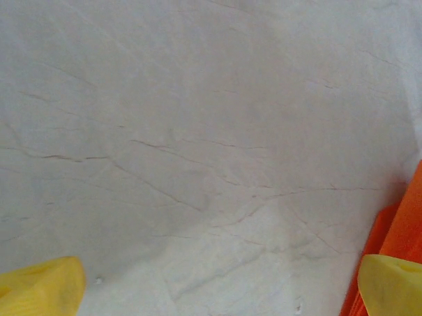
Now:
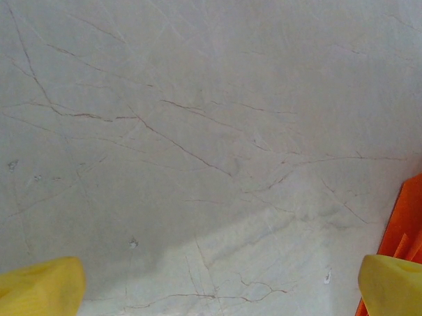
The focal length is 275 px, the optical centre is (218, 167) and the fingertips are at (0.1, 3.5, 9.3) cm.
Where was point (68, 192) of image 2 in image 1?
[34, 231]
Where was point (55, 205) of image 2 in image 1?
[21, 244]
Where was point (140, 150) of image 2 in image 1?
[109, 188]
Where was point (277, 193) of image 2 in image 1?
[247, 226]
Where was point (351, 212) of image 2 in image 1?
[324, 242]
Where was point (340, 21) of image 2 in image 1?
[314, 58]
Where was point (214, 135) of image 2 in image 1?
[184, 172]
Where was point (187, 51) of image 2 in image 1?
[158, 92]
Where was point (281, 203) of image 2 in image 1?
[251, 236]
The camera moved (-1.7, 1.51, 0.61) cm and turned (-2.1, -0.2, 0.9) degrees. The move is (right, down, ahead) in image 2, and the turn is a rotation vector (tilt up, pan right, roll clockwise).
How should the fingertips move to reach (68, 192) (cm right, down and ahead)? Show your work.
Match in image 1: (34, 231)
Lens distortion: small
Corrected for the turn = (34, 231) rotated by (2.1, 0.2, -0.9) degrees = (38, 223)
Parallax in y = 223 - 192 = 31 px
Pixels from centre = 223 - 167 = 56 px
Depth = (focal length * move down - pixels from centre * move ahead) / parallax = (275 * 1.51 - 56 * 0.61) / 31 = (415.25 - 34.16) / 31 = 381.09 / 31 = 12.3 cm
Right of the camera = (x - centre x) * depth / focal length = (68 - 218) * 12.3 / 275 = -6.7 cm
Down from the camera = (y - centre y) * depth / focal length = (192 - 167) * 12.3 / 275 = 1.1 cm
From the fingertips = (right, down, depth) - fingertips = (-6.7, 1.1, 12.3) - (0.1, 3.5, 9.3) = (-6.8, -2.4, 3.0) cm
Is that point where the fingertips would close? no
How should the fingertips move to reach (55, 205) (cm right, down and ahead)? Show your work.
Match in image 1: (21, 244)
Lens distortion: small
Corrected for the turn = (21, 244) rotated by (2.1, 0.2, -0.9) degrees = (25, 236)
Parallax in y = 236 - 205 = 31 px
Pixels from centre = 236 - 167 = 69 px
Depth = (focal length * move down - pixels from centre * move ahead) / parallax = (275 * 1.51 - 69 * 0.61) / 31 = (415.25 - 42.09) / 31 = 373.16 / 31 = 12.0 cm
Right of the camera = (x - centre x) * depth / focal length = (55 - 218) * 12.0 / 275 = -7.1 cm
Down from the camera = (y - centre y) * depth / focal length = (205 - 167) * 12.0 / 275 = 1.7 cm
From the fingertips = (right, down, depth) - fingertips = (-7.1, 1.7, 12.0) - (0.1, 3.5, 9.3) = (-7.2, -1.8, 2.7) cm
Is that point where the fingertips would close? no
